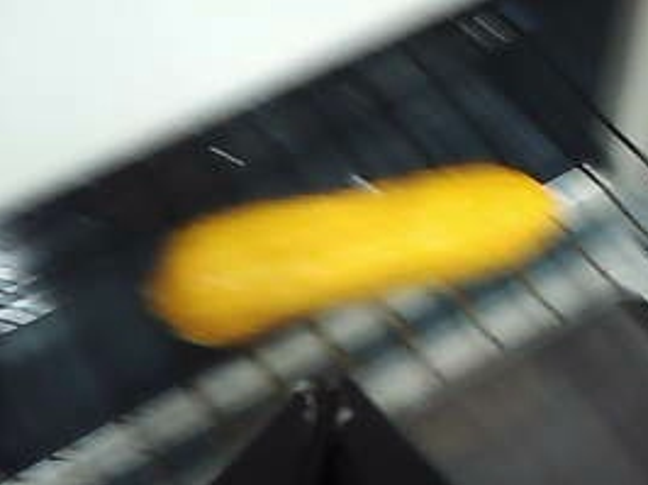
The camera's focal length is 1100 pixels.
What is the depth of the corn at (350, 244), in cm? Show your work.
Actual size ≈ 13.7 cm
Opposite edges: (150, 299), (550, 190)
Size in the image = √((550 - 150)² + (299 - 190)²) = 415 px
Depth = focal length · actual size / size in the image = 1100 · 13.7 / 415 = 36.3 cm
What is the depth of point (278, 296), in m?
0.343
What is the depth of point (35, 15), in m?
0.307
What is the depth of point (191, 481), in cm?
42.3
